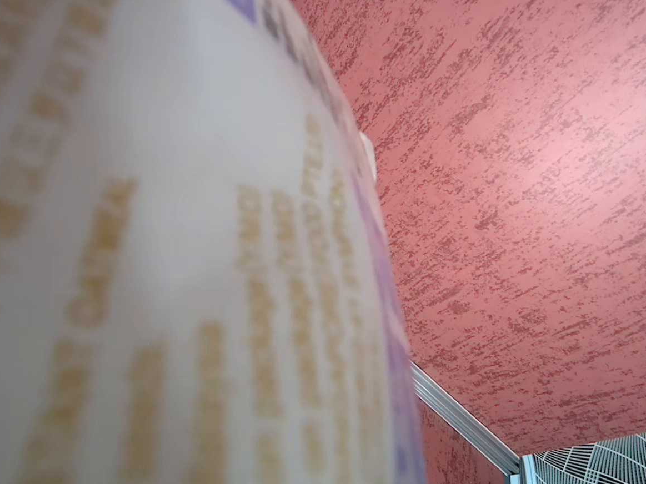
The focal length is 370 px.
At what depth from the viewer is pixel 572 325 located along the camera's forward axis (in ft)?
2.19

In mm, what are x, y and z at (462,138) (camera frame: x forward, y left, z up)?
(565, -208, 147)

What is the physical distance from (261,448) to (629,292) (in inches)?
28.79

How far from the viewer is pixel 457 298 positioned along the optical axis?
72.6 centimetres

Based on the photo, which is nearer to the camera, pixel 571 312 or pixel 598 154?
pixel 598 154

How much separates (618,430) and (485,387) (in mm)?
225

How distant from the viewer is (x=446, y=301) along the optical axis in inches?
29.14

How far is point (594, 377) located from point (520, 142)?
0.44 m

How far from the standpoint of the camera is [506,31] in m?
0.47

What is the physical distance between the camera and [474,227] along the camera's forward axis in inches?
25.04

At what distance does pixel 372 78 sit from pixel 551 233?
0.35 metres

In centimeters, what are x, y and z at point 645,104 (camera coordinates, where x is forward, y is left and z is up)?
(46.5, -39.3, 15.8)

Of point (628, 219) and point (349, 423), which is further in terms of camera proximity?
point (628, 219)

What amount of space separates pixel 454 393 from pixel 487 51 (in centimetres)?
66.5

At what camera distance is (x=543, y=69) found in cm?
48.2

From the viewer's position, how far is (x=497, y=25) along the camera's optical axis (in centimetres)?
47.4

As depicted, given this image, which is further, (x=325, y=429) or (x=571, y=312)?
(x=571, y=312)

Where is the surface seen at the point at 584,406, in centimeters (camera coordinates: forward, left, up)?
(75.0, -48.5, -28.2)

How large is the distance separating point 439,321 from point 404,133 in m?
0.37

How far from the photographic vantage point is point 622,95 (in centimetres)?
46.8

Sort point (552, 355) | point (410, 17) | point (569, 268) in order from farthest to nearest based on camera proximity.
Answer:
1. point (552, 355)
2. point (569, 268)
3. point (410, 17)

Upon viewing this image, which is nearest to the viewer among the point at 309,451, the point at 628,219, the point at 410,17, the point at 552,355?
the point at 309,451

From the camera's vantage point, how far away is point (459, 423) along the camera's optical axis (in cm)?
88.4
